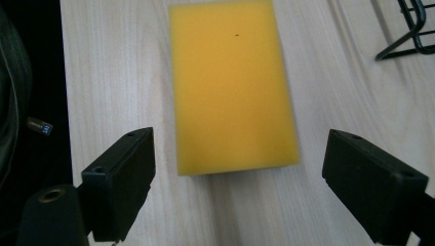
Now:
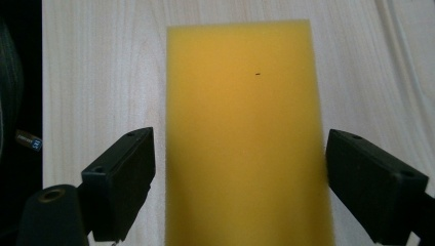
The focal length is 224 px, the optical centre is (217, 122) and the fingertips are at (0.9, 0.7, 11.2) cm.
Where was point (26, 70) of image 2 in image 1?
[34, 64]
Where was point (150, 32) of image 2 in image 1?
[151, 16]
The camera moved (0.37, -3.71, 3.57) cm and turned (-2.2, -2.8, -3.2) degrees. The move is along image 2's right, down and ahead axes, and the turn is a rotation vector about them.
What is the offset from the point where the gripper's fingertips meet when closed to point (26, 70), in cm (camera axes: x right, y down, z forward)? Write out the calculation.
Match in image 1: (34, 64)
Lens distortion: small
With the camera's turn undone = (34, 64) rotated by (2.2, 2.8, 3.2) degrees = (53, 47)
Shift in x = 53 - 26 = 27 px
Pixels from centre = 53 - 217 = -164 px
Depth = (focal length · move right - pixels from centre · move ahead) / shift = (224 · 0.37 - (-164) · 3.57) / 27 = (82.88 - (-585.48)) / 27 = 668.36 / 27 = 24.8 cm
Right of the camera ≈ -21.4 cm
Down from the camera ≈ -5.9 cm
From the fingertips = (right, down, depth) - fingertips = (-21.4, -5.9, 24.8) - (0.9, 0.7, 11.2) = (-22.3, -6.6, 13.6) cm
Between the fingers? no
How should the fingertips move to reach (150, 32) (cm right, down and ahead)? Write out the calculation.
Match in image 1: (151, 16)
Lens distortion: small
With the camera's turn undone = (151, 16) rotated by (2.2, 2.8, 3.2) degrees = (168, 3)
Shift in y = 3 - 32 = -29 px
Pixels from centre = 3 - 122 = -119 px
Depth = (focal length · move down - pixels from centre · move ahead) / shift = (224 · (-3.71) - (-119) · 3.57) / (-29) = (-831.04 - (-424.83)) / (-29) = -406.21 / (-29) = 14.0 cm
Right of the camera = (x - centre x) · depth / focal length = (150 - 217) · 14.0 / 224 = -4.2 cm
Down from the camera = (y - centre y) · depth / focal length = (32 - 122) · 14.0 / 224 = -5.6 cm
From the fingertips = (right, down, depth) - fingertips = (-4.2, -5.6, 14.0) - (0.9, 0.7, 11.2) = (-5.1, -6.3, 2.8) cm
Between the fingers? no
